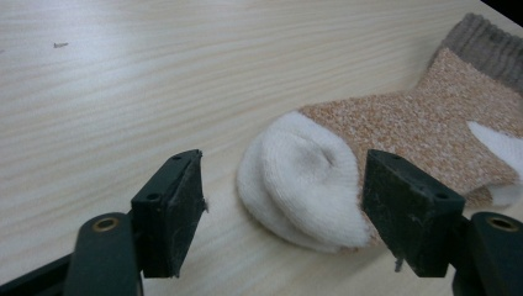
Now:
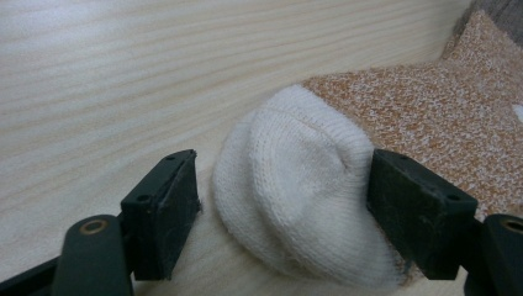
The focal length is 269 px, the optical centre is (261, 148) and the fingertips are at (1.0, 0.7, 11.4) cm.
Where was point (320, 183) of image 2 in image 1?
[313, 175]
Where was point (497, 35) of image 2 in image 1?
[460, 66]
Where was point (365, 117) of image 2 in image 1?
[346, 132]
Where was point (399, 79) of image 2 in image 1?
[371, 105]
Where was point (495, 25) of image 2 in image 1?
[459, 58]
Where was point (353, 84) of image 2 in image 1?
[336, 109]
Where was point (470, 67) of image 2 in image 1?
[434, 93]
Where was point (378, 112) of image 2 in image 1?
[355, 129]
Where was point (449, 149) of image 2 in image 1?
[410, 155]
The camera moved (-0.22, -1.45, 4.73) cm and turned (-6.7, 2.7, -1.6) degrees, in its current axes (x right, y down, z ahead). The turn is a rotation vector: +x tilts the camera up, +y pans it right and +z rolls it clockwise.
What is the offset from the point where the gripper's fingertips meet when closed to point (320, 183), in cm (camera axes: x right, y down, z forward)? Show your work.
In image 1: (313, 175)
Lens distortion: small
With the camera's turn undone = (313, 175) rotated by (6.7, -2.7, 1.6) degrees = (299, 145)
Parallax in y = 145 - 183 = -38 px
Pixels from centre = 145 - 148 = -3 px
Depth = (focal length × move down - pixels from centre × move ahead) / parallax = (269 × (-1.45) - (-3) × 4.73) / (-38) = (-390.05 - (-14.19)) / (-38) = -375.86 / (-38) = 9.9 cm
Right of the camera = (x - centre x) × depth / focal length = (320 - 261) × 9.9 / 269 = 2.2 cm
Down from the camera = (y - centre y) × depth / focal length = (183 - 148) × 9.9 / 269 = 1.3 cm
Offset = (right, down, depth) - fingertips = (2.2, 1.3, 9.9) - (1.0, 0.7, 11.4) = (1.2, 0.6, -1.5) cm
Is that point where the fingertips would close? yes
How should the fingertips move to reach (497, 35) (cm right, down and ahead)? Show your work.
In image 1: (460, 66)
Lens distortion: small
With the camera's turn undone = (460, 66) rotated by (6.7, -2.7, 1.6) degrees = (451, 39)
Parallax in x = 451 - 497 = -46 px
Pixels from centre = 451 - 261 = 190 px
Depth = (focal length × move right - pixels from centre × move ahead) / parallax = (269 × (-0.22) - 190 × 4.73) / (-46) = (-59.18 - 898.7) / (-46) = -957.88 / (-46) = 20.8 cm
Right of the camera ≈ 18.4 cm
Down from the camera ≈ -8.8 cm
Offset = (right, down, depth) - fingertips = (18.4, -8.8, 20.8) - (1.0, 0.7, 11.4) = (17.4, -9.5, 9.4) cm
Is that point where the fingertips would close? no
